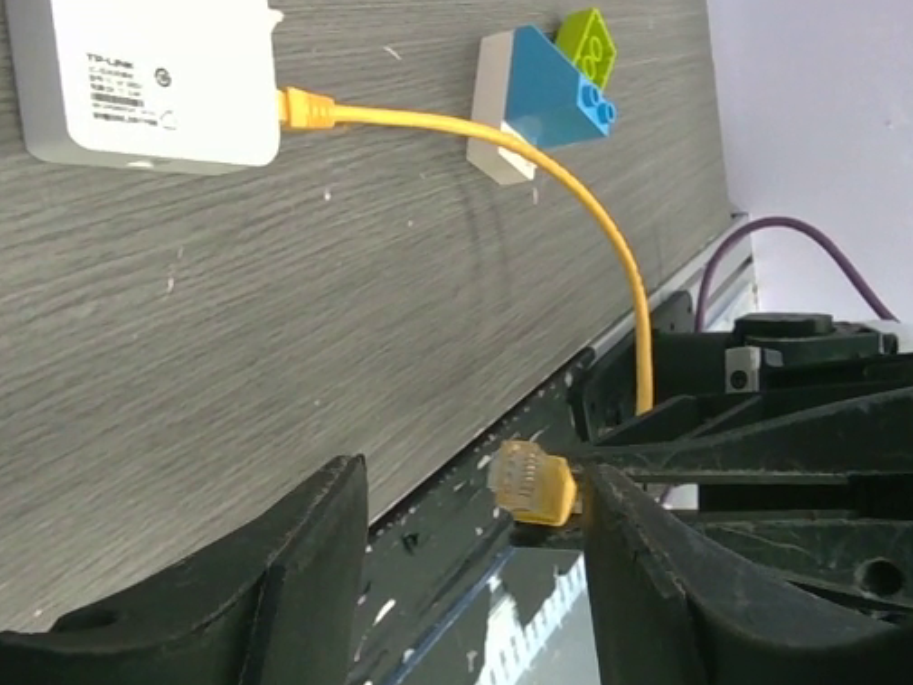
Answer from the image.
Q: Test item: indicate whether the connector at <530, 474> is located left or right of the gripper.
A: right
Q: Quick one: depth of the connector at <530, 474>?
A: ~15.3 centimeters
